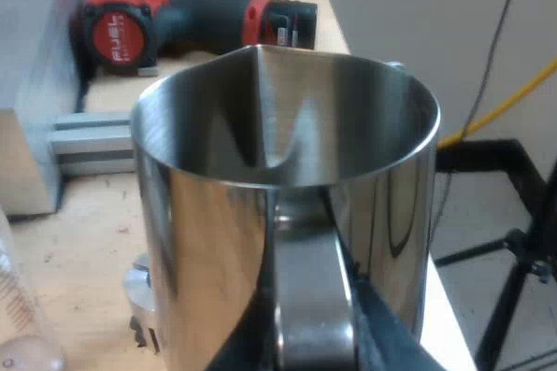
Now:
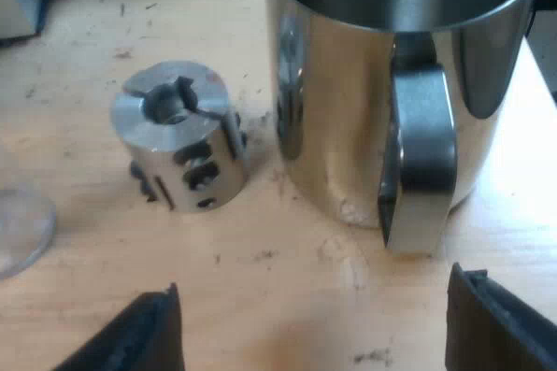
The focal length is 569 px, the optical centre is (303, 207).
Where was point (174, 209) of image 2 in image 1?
[158, 353]
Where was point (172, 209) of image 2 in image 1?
[156, 353]
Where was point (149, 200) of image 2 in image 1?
[138, 346]
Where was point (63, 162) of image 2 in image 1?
[72, 314]
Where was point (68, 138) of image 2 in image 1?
[77, 296]
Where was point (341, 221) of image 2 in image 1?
hidden
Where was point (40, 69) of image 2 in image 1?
[57, 240]
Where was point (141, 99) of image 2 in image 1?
[145, 273]
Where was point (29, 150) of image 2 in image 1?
[45, 305]
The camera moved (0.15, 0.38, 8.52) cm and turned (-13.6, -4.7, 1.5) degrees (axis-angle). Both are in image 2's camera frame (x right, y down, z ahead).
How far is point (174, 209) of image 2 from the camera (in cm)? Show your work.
Match in image 1: (158, 353)
Lens distortion: small
Without the rotation = (158, 353) rotated by (13.6, 4.7, -1.5) degrees = (213, 216)
Parallax in x = 213 - 174 = 39 px
Pixels from centre = 213 - 303 = -90 px
Depth = (focal length * move right - pixels from centre * move ahead) / parallax = (569 * 0.15 - (-90) * 8.52) / 39 = (85.35 - (-766.8)) / 39 = 852.15 / 39 = 21.8 cm
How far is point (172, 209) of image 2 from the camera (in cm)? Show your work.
Match in image 1: (156, 353)
Lens distortion: small
Without the rotation = (156, 353) rotated by (13.6, 4.7, -1.5) degrees = (211, 217)
Parallax in x = 211 - 172 = 39 px
Pixels from centre = 211 - 303 = -92 px
Depth = (focal length * move right - pixels from centre * move ahead) / parallax = (569 * 0.15 - (-92) * 8.52) / 39 = (85.35 - (-783.84)) / 39 = 869.19 / 39 = 22.3 cm
